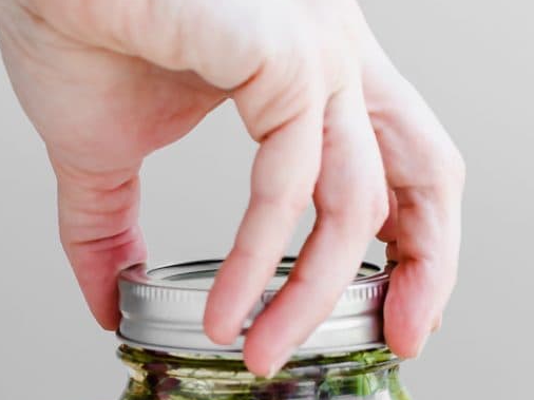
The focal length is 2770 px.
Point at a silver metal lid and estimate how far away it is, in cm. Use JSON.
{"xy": [186, 299], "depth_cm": 67.6}
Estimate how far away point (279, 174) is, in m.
0.657
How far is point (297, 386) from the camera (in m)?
0.681
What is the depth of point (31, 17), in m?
0.682
